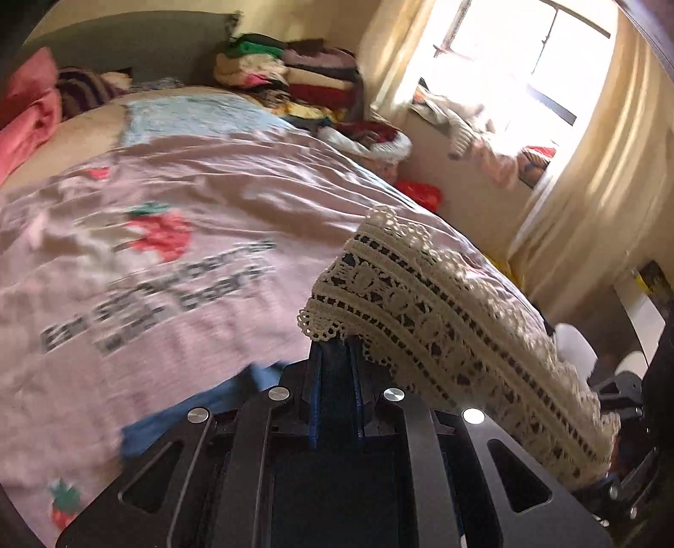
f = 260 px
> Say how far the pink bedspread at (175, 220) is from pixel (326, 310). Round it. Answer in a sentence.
The distance is about 24cm.
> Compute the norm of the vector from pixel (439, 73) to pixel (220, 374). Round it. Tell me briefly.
approx 233cm
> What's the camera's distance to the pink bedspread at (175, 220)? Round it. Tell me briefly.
Somewhere near 25cm.
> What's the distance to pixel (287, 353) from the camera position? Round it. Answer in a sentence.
The depth is 19cm.
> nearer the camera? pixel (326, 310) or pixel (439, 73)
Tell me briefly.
Pixel (326, 310), I think.
